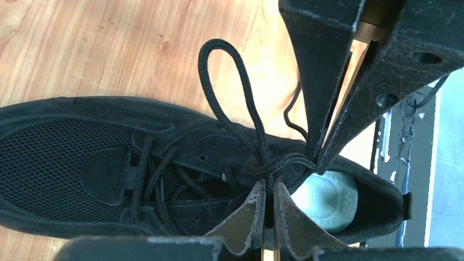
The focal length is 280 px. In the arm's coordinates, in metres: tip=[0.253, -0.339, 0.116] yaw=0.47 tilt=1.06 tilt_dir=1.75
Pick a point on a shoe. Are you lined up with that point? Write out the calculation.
Shoe: at (122, 165)
Spot straight below the gripper: (214, 184)
Gap right in the image ~ -0.072 m
Gap up in the image ~ 0.011 m
Image right, in the arm's axes = (cos(yaw), sin(yaw)) = (cos(0.47), sin(0.47)) = (0.892, 0.453)
Image up, in the arm's axes = (-sin(yaw), cos(yaw)) = (-0.453, 0.892)
Move = gap right * image right + gap up * image up = -0.072 * (0.892, 0.453) + 0.011 * (-0.453, 0.892) = (-0.069, -0.023) m
Target = tip + move = (0.253, -0.339) + (-0.069, -0.023) = (0.184, -0.362) m
Length of the move = sqrt((-0.069)**2 + (-0.023)**2) = 0.073 m
Lined up (within 0.02 m)? 0.073 >= 0.02, so no
